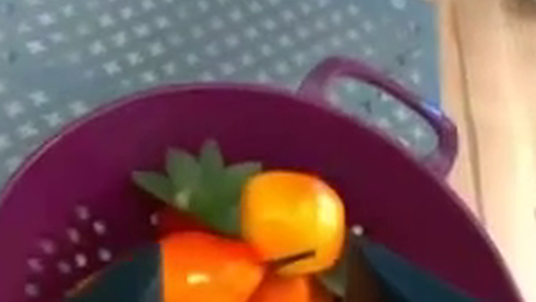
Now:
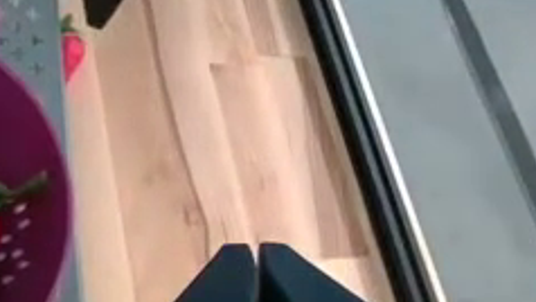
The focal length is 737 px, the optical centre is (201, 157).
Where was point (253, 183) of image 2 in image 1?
out of view
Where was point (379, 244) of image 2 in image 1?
out of view
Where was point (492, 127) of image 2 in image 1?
out of view
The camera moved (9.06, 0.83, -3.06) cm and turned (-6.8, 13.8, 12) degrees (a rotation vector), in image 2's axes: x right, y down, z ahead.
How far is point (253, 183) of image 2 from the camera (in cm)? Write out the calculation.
Same point in image 1: out of view, so can't triangulate
Depth by eye ≈ 52.2 cm
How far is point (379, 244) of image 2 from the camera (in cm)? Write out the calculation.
Same point in image 1: out of view, so can't triangulate
Depth by eye ≈ 53.0 cm
